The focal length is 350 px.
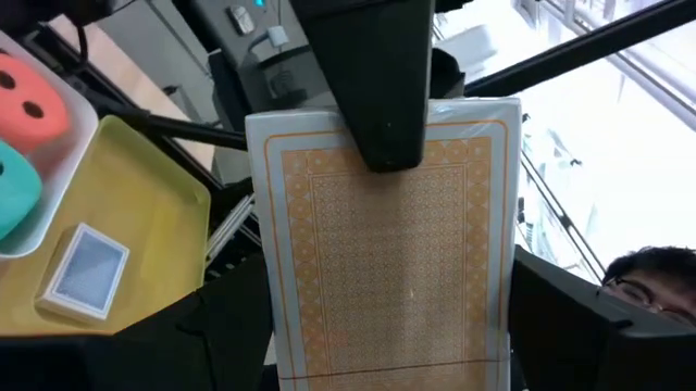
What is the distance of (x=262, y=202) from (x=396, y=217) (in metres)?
0.033

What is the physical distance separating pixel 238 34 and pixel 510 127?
1020 millimetres

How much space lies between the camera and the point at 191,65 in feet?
7.542

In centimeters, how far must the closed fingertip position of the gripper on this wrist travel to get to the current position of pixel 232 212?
55.4

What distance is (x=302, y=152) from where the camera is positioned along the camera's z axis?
0.082m

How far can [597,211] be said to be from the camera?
10.736 ft

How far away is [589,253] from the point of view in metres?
3.217

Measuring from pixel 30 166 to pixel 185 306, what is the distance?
1.077 feet

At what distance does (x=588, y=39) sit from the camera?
0.500 metres

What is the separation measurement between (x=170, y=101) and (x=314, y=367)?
67.8 centimetres

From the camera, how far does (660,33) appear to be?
499 mm

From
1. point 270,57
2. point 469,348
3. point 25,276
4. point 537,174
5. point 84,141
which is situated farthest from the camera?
point 537,174

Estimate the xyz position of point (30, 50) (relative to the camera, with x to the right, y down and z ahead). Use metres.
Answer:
(-0.376, -0.174, 0.410)

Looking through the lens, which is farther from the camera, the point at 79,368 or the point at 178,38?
the point at 178,38

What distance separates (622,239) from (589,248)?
261 mm

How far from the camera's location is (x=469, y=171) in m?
0.083

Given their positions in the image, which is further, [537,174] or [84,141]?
[537,174]

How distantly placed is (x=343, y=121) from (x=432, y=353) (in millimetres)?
66

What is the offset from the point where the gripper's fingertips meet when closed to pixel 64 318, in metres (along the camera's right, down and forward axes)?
(-0.294, 0.100, 0.236)

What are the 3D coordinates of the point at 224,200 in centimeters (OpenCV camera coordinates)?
(-22.3, 0.3, 62.1)

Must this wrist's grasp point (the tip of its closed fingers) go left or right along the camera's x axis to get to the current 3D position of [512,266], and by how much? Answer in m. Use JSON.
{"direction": "right", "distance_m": 0.031}

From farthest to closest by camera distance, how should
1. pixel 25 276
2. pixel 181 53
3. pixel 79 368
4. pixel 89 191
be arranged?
1. pixel 181 53
2. pixel 89 191
3. pixel 25 276
4. pixel 79 368

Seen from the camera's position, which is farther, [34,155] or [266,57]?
[266,57]

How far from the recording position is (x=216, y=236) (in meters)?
0.595

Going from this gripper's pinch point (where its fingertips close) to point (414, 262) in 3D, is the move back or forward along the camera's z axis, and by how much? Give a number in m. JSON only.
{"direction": "back", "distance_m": 0.020}

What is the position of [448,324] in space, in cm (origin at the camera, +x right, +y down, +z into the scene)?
(2.6, 3.3, 9.3)

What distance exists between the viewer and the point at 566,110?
3.484m
